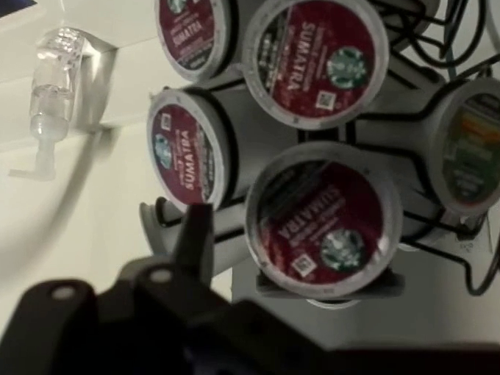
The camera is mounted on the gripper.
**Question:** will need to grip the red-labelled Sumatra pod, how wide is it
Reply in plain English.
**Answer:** To fit around the red-labelled Sumatra pod, the fingers should spread 4.8 cm.

